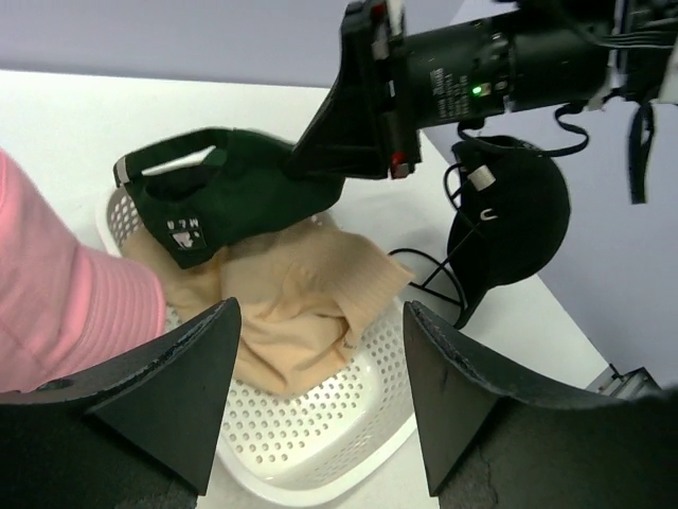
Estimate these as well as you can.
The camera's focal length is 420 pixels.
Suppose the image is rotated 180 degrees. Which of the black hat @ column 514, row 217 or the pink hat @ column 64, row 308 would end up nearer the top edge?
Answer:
the pink hat
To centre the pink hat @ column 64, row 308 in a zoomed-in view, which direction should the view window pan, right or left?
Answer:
left
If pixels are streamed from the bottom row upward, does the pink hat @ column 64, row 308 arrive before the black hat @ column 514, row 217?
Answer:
yes
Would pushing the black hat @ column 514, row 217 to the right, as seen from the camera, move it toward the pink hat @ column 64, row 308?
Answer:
no
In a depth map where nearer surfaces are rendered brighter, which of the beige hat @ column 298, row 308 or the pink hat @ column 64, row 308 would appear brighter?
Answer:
the pink hat
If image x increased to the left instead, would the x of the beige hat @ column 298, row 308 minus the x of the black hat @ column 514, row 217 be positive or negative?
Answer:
positive
